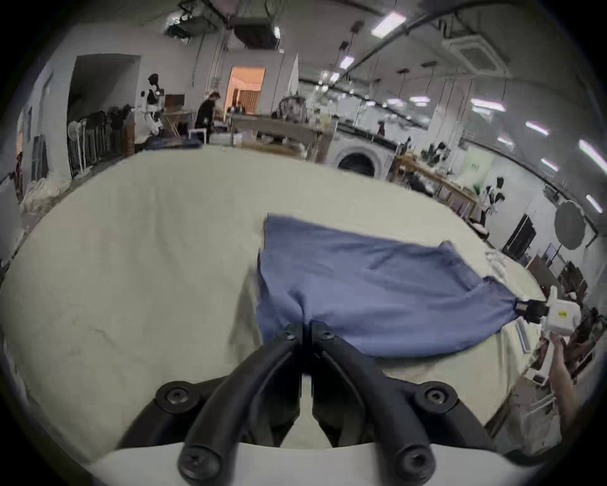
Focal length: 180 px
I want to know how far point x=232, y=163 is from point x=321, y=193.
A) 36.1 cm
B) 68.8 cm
A) 36.1 cm
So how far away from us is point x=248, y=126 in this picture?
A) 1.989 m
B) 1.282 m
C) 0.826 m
B) 1.282 m
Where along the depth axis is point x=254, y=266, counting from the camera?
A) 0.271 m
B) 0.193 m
A) 0.271 m
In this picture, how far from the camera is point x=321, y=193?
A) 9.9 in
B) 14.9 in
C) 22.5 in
C) 22.5 in
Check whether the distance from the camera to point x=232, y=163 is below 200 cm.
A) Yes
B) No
A) Yes
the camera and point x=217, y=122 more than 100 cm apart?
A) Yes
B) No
A) Yes
